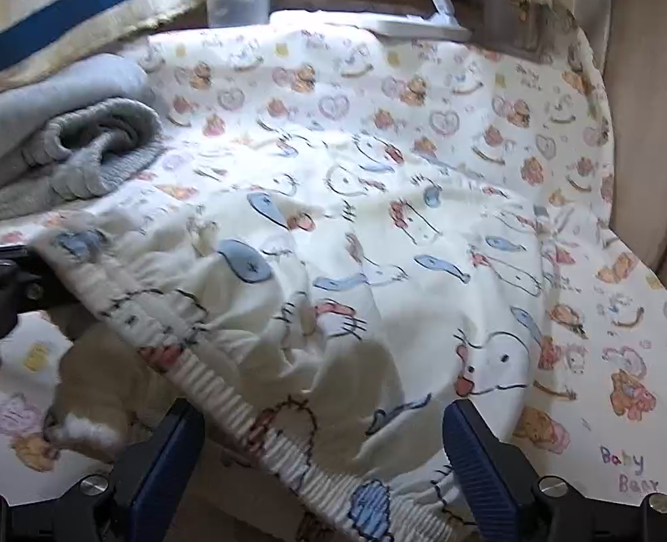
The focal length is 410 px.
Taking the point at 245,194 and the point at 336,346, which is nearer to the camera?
the point at 336,346

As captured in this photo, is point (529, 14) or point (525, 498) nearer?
point (525, 498)

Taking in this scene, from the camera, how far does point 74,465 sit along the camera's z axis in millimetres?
124

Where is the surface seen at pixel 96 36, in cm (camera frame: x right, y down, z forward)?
(-31.0, -31.9, 40.4)

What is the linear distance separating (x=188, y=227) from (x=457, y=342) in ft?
0.371

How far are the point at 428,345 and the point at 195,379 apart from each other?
0.289 feet

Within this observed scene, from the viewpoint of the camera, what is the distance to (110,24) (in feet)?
1.307

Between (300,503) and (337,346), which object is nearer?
(300,503)

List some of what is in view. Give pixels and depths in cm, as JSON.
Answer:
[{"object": "raised waistband", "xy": [324, 472], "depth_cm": 10.2}]

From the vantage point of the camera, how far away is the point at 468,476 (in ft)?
0.277

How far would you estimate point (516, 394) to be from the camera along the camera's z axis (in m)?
0.134

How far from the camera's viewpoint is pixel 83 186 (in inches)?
11.71

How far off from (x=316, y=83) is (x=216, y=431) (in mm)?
437

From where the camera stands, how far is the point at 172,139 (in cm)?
48.0

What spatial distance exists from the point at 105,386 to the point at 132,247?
0.045 m

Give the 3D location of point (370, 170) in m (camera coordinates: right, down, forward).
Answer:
(0.032, -0.087, 0.342)

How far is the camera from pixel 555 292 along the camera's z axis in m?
0.256

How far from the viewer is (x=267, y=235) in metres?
0.210
